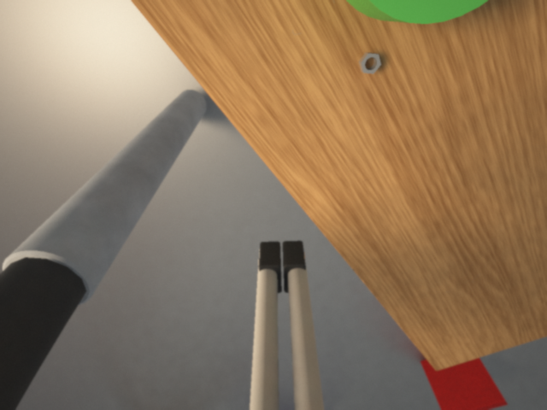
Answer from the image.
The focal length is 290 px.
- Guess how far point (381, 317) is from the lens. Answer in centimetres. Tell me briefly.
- From where the picture was taken, point (381, 317) is about 154.4 centimetres away.
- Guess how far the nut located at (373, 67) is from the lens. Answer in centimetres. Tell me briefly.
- From where the picture was taken, the nut located at (373, 67) is about 20.9 centimetres away.
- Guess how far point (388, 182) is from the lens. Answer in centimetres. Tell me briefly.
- From where the picture was taken, point (388, 182) is about 26.9 centimetres away.
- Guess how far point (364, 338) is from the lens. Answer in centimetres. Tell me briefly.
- From where the picture was taken, point (364, 338) is about 165.7 centimetres away.
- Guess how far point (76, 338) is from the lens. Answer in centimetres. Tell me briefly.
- From where the picture was taken, point (76, 338) is about 160.9 centimetres away.
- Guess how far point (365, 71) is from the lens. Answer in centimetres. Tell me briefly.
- From where the picture was taken, point (365, 71) is about 20.8 centimetres away.
